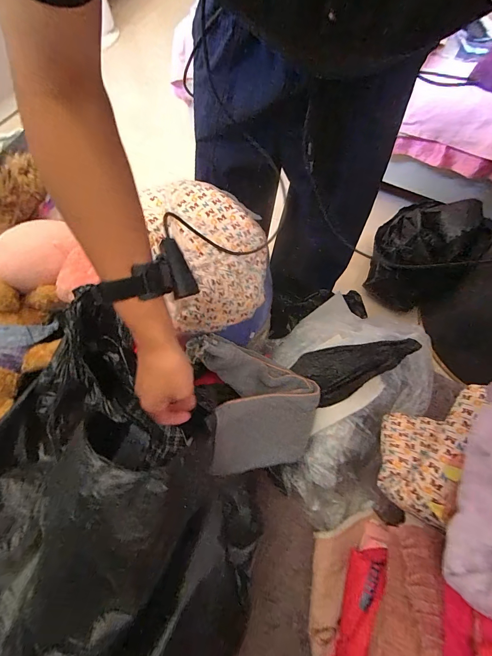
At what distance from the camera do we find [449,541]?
358 millimetres

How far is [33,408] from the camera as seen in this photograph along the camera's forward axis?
0.581 metres

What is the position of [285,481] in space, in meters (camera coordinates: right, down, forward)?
(0.072, 0.277, 0.565)

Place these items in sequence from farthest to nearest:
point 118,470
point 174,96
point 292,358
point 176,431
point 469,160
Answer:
point 174,96, point 469,160, point 292,358, point 176,431, point 118,470

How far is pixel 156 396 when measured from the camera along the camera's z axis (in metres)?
0.357

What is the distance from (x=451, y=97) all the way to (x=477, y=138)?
142 mm

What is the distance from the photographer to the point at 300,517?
1.915 ft

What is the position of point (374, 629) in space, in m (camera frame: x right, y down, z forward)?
(0.168, 0.396, 0.410)

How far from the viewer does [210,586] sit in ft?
1.413

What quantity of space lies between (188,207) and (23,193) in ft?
1.355

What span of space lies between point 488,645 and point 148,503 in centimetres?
38.5

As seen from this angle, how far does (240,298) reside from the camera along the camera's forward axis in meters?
0.502

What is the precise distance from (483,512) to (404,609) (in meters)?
0.168

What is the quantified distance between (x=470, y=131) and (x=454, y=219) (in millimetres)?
272

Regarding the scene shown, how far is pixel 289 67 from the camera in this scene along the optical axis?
0.442m

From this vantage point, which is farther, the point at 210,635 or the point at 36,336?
the point at 36,336

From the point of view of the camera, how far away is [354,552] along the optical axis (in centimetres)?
50.5

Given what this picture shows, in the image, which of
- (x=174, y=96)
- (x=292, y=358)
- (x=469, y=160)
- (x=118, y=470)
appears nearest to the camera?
(x=118, y=470)

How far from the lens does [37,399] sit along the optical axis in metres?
0.589

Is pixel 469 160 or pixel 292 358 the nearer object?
pixel 292 358

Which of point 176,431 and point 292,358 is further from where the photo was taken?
point 292,358

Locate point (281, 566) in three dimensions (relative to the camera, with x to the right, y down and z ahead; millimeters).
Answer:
(64, 431, 565)

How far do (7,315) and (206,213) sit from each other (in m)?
0.495
